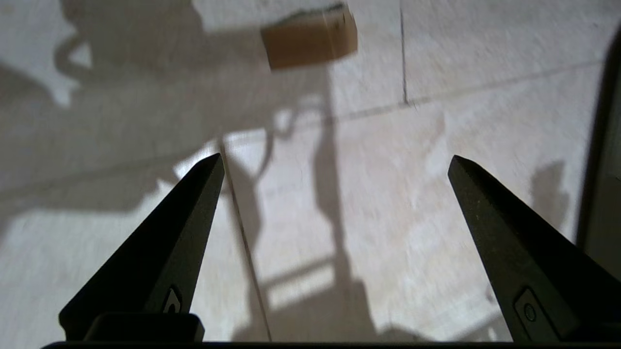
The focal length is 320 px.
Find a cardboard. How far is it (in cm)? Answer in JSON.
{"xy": [311, 38], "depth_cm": 24.7}
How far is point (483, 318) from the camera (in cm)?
51.2
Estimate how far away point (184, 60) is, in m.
0.247
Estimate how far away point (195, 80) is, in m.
0.254
